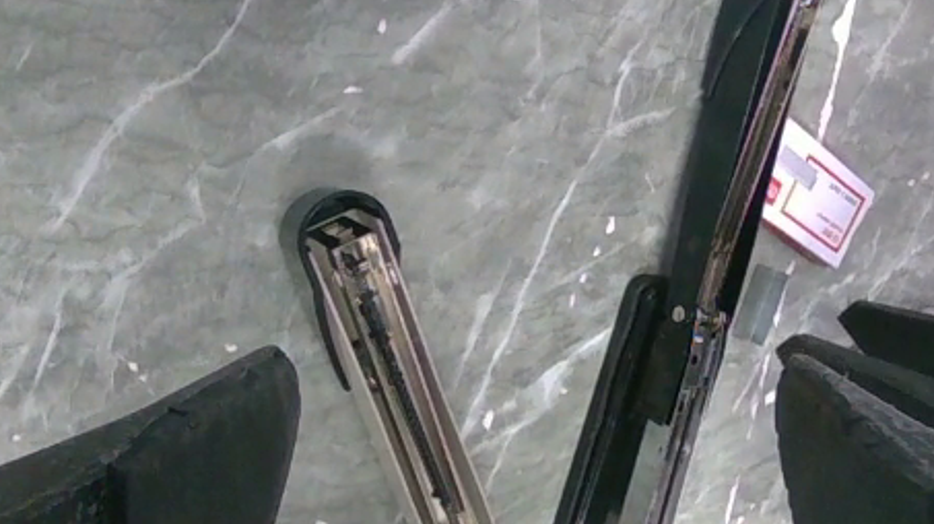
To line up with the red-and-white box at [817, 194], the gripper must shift right.
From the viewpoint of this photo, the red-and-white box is 0.368 m away.
